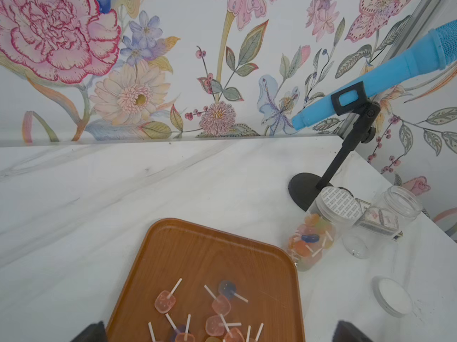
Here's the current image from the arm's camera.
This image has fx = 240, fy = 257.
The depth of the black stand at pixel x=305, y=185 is 48 centimetres.
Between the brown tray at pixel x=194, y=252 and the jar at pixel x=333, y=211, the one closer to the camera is the jar.
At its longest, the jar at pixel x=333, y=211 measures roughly 12 centimetres.
